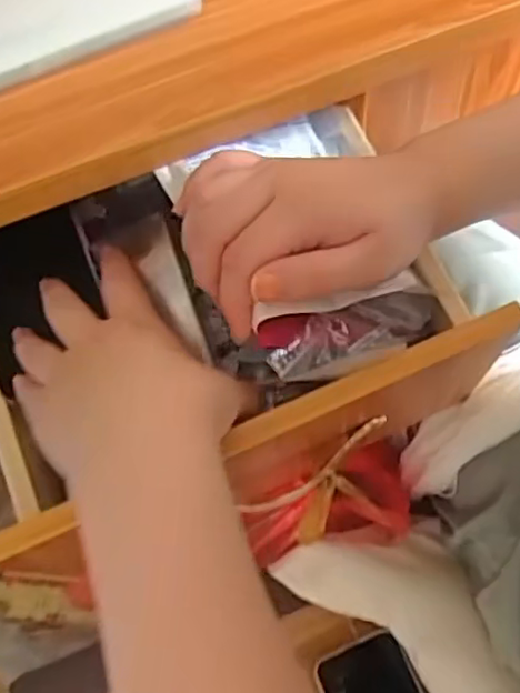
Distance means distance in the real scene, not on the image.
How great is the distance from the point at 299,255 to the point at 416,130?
22.1 cm

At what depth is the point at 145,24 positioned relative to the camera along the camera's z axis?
396 millimetres

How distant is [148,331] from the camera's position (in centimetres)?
33.3

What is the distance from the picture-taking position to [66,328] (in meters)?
0.359

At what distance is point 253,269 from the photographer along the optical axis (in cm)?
32.5

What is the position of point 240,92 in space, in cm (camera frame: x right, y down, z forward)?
(-0.9, -13.4, 37.3)

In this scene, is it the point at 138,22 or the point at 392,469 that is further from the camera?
the point at 392,469

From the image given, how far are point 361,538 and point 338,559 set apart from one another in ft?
0.087

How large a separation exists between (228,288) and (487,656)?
33.5cm

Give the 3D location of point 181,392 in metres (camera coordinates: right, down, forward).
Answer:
(-0.033, 0.020, 0.311)

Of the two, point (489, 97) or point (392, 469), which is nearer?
point (489, 97)

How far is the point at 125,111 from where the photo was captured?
375 mm

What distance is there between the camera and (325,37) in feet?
1.270

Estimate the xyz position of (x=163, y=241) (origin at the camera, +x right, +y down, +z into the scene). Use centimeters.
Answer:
(-5.4, -6.0, 40.9)

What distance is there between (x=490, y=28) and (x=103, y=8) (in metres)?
0.217

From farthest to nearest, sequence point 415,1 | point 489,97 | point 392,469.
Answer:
point 392,469 → point 489,97 → point 415,1

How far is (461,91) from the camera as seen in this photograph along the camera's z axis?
0.473 m

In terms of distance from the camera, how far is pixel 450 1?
1.272 ft

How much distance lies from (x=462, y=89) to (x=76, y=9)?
0.251 m

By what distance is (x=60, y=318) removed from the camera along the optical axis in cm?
36.2

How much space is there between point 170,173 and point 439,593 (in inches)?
13.64

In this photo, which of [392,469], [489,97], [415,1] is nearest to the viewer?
[415,1]
